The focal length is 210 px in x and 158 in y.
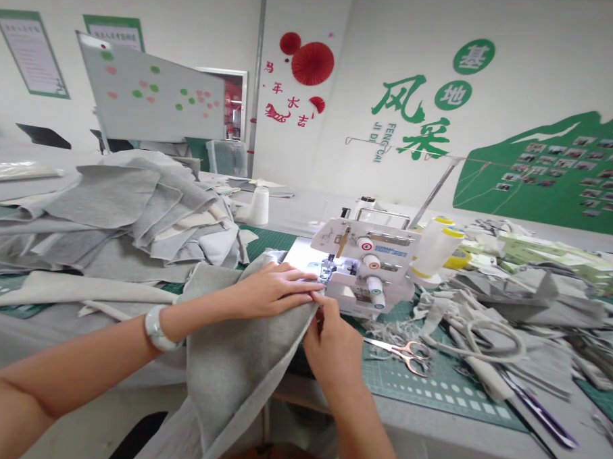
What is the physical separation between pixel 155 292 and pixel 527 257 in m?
1.067

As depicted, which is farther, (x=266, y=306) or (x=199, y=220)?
(x=199, y=220)

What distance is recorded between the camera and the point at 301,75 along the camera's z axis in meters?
2.101

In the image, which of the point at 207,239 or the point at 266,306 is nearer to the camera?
the point at 266,306

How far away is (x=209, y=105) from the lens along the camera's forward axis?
2.468m

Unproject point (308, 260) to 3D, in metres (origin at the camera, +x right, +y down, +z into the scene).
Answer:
(0.004, 0.082, 0.418)

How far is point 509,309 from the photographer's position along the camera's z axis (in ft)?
1.544

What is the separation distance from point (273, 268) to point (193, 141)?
10.059 ft

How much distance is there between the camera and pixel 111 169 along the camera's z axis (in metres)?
0.431

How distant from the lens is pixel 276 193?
111.1 cm

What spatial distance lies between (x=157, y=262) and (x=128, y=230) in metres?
0.111

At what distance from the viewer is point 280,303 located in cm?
28.6

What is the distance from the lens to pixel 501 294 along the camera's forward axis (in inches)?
19.30

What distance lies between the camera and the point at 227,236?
0.548 metres

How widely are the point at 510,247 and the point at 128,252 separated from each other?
3.826 feet

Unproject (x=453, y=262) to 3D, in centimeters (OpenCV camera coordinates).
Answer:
(47.4, 13.9, 69.5)

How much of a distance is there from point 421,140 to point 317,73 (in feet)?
5.445

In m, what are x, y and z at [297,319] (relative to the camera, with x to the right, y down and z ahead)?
(-0.013, 0.166, 0.301)

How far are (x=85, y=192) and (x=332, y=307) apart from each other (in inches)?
22.62

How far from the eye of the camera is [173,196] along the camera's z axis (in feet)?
1.547
